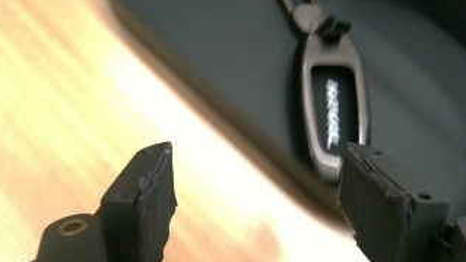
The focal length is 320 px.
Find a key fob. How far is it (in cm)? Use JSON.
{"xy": [335, 100], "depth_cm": 17.7}
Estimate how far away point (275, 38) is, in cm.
20.2
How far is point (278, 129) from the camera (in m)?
0.182
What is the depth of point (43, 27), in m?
0.199
